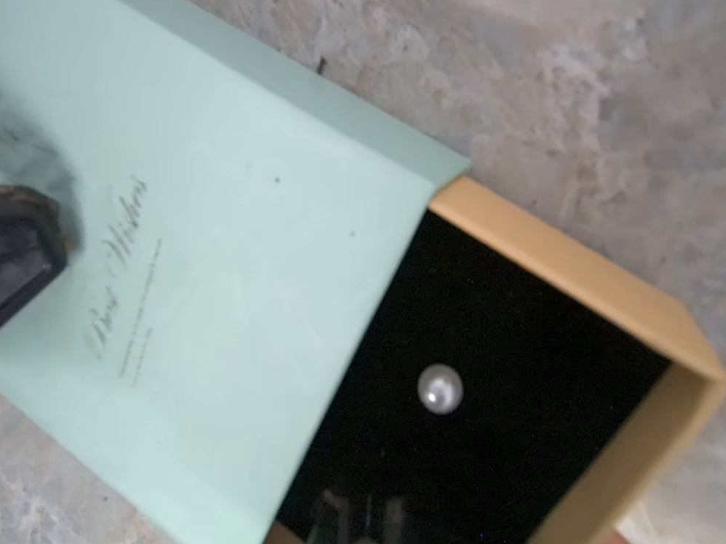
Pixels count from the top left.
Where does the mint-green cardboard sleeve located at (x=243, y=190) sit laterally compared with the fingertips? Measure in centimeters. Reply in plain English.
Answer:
Taken left-right from the claw, the mint-green cardboard sleeve located at (x=243, y=190) is located 2 centimeters to the left.
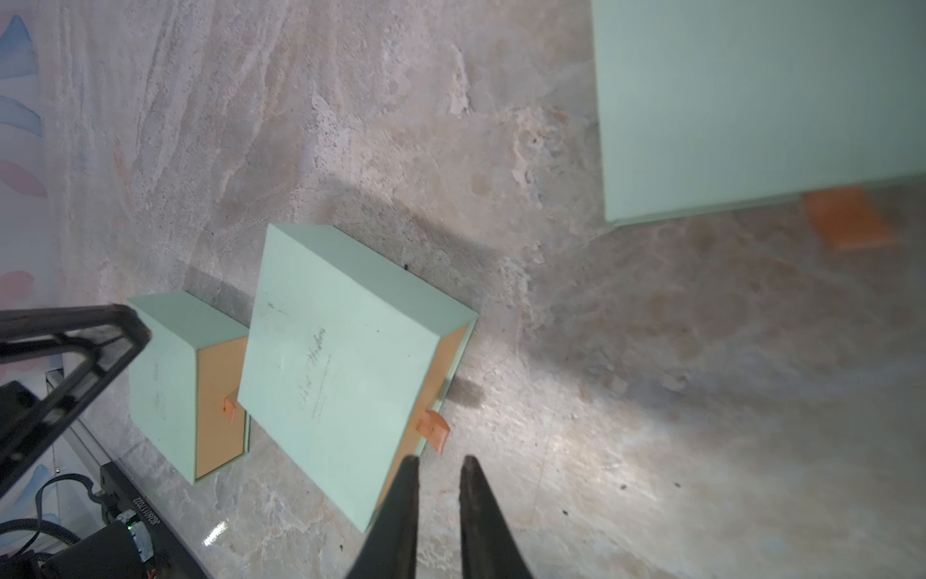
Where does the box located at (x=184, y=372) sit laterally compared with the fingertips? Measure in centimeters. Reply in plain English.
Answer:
Taken left-right from the claw, the box located at (x=184, y=372) is located 15 centimeters to the left.
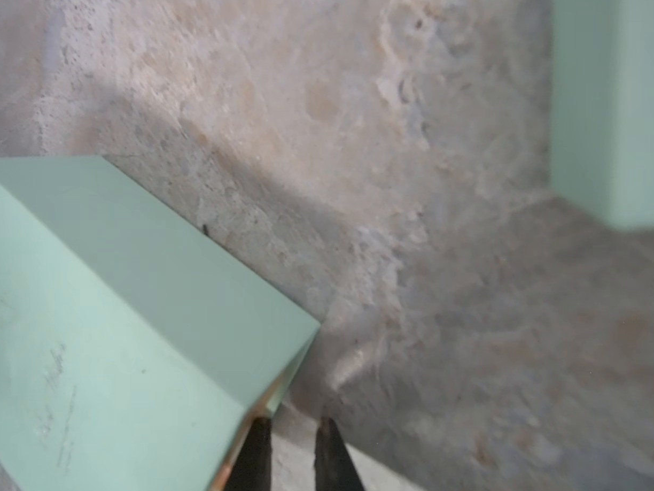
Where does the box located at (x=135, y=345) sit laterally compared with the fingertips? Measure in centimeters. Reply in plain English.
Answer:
Taken left-right from the claw, the box located at (x=135, y=345) is located 4 centimeters to the left.
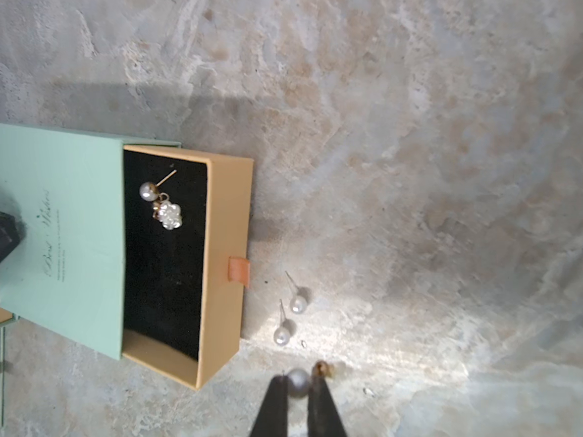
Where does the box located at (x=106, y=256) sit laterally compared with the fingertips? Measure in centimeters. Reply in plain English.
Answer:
Taken left-right from the claw, the box located at (x=106, y=256) is located 9 centimeters to the left.
